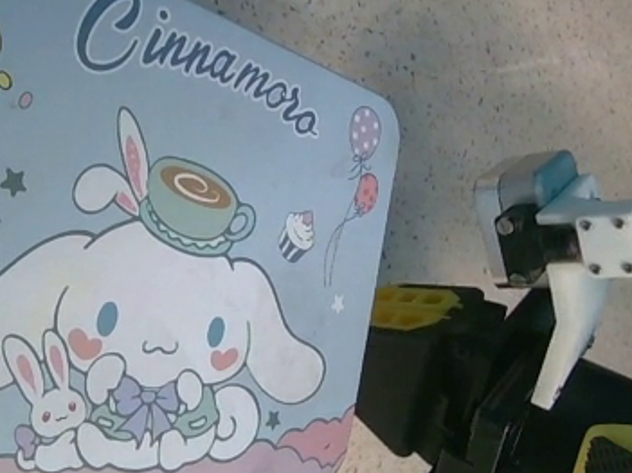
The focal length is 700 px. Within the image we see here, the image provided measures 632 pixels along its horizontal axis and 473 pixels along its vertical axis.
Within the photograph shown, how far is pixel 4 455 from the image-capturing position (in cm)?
14.7

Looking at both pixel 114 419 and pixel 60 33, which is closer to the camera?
pixel 60 33

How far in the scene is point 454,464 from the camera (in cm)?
25.1

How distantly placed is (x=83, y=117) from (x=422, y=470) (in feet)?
1.050

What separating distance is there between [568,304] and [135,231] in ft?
0.478

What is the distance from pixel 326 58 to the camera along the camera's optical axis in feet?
1.069

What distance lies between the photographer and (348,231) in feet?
0.743

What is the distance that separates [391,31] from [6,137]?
25.7 centimetres

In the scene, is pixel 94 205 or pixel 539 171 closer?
pixel 94 205

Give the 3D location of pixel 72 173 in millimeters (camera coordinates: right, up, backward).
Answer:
(-55, 14, -153)

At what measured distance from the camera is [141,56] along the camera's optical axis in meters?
0.163

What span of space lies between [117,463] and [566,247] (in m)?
0.150

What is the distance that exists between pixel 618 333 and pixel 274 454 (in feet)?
1.567

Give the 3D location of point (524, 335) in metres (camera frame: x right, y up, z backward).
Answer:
(0.077, -0.037, -0.278)

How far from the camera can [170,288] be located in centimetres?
17.6

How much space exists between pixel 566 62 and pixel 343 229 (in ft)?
1.153

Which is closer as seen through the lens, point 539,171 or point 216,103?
point 216,103

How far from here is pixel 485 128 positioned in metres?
0.434

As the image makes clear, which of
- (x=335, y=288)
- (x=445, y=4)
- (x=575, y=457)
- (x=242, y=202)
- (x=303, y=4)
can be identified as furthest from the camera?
(x=445, y=4)

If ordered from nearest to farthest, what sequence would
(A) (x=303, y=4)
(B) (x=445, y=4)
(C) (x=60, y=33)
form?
(C) (x=60, y=33), (A) (x=303, y=4), (B) (x=445, y=4)

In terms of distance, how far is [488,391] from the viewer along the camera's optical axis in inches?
10.46

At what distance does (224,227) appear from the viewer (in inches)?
7.40

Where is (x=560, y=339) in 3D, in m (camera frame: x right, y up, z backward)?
(0.080, -0.033, -0.246)
